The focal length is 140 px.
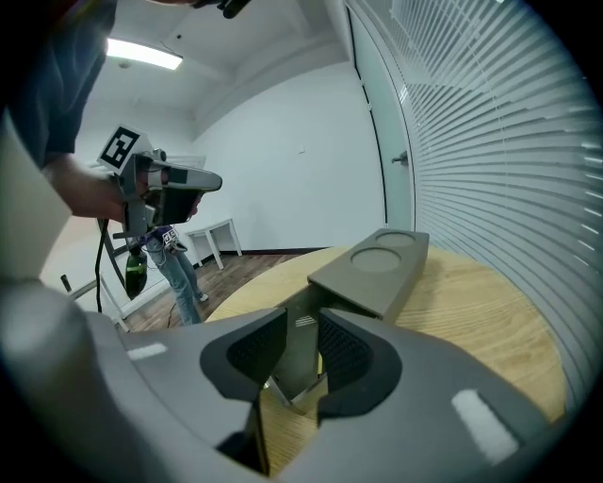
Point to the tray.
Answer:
(300, 363)

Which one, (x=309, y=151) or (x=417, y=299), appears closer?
(x=417, y=299)

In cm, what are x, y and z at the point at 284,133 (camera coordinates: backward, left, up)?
(-154.8, 24.5, 133.4)

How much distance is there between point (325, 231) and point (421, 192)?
133.6 cm

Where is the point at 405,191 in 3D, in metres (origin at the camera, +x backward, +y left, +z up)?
(-0.781, -0.657, 0.306)

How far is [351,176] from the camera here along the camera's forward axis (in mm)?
1498

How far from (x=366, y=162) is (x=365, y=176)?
0.158 m

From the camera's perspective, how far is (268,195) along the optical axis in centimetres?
193.6

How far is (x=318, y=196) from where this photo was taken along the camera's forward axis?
1.715 metres

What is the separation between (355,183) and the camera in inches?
59.39

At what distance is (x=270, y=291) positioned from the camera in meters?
0.296

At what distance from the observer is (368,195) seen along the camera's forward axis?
150.9cm

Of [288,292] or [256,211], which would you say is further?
[256,211]

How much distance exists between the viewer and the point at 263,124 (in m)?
1.572

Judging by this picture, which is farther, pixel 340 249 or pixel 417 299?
pixel 340 249

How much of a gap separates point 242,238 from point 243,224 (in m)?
0.256

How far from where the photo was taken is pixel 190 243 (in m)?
2.254

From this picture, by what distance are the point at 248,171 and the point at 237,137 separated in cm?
56.9
